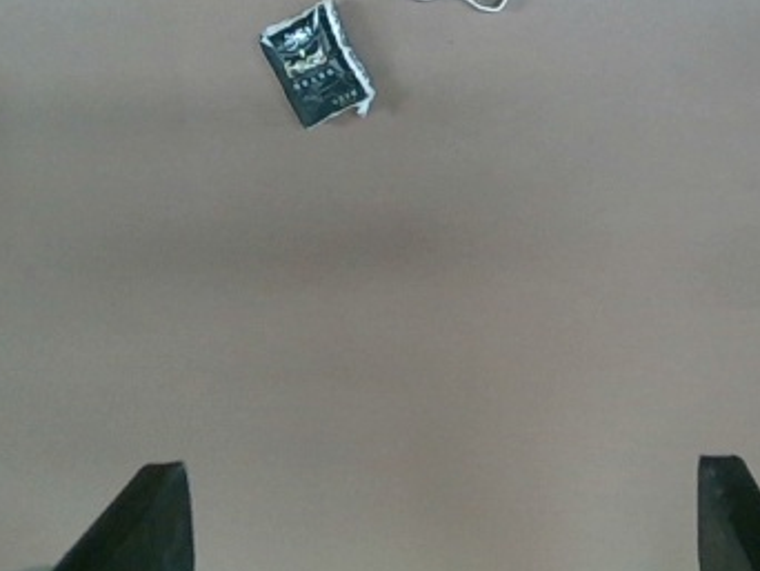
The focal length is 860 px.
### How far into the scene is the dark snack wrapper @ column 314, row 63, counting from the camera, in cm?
The camera is 57.5 centimeters from the dark snack wrapper @ column 314, row 63.

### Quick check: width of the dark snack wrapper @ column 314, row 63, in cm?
Maybe 5.4 centimeters.

